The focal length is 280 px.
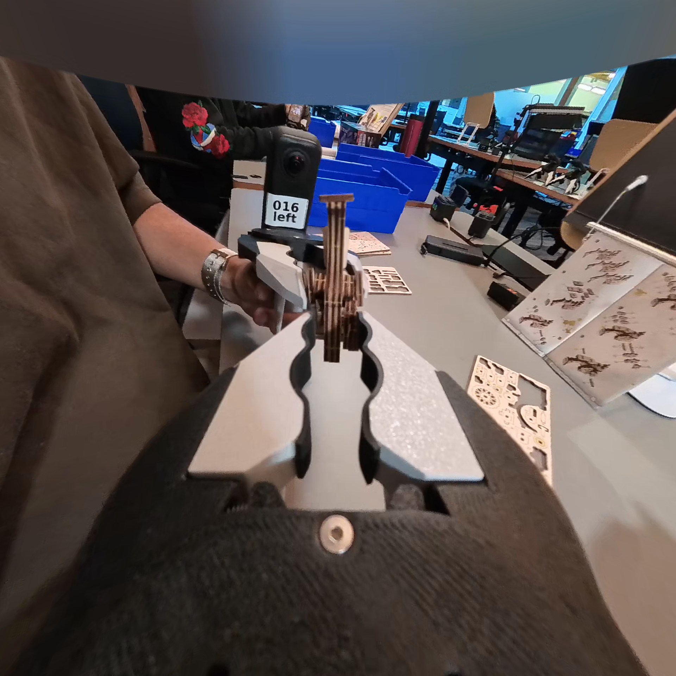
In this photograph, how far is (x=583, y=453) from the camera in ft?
0.972

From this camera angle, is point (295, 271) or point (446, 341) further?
point (446, 341)

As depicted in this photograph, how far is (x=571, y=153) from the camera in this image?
3528 mm

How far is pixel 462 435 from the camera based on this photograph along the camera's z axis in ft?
0.237

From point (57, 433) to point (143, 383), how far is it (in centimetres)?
7.1

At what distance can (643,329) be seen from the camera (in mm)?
327

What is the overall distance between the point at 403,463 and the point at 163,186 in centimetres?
128.6

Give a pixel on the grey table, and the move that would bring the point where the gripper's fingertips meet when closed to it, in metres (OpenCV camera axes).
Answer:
(457, 321), offset (0.188, -0.011, 0.294)

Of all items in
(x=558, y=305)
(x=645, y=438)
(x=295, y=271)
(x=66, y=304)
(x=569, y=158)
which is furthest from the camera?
(x=569, y=158)

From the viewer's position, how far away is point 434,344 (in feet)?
1.290

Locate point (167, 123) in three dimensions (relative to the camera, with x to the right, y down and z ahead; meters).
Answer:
(-0.558, -0.700, 0.927)

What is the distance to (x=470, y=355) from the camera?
0.388 m

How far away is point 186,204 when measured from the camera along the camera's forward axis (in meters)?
1.068

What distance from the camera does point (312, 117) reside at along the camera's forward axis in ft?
4.524

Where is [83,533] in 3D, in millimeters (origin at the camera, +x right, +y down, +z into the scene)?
(-145, 112, 162)

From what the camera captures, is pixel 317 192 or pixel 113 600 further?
pixel 317 192

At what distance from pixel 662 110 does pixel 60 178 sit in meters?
2.248

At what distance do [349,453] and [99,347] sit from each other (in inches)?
8.50
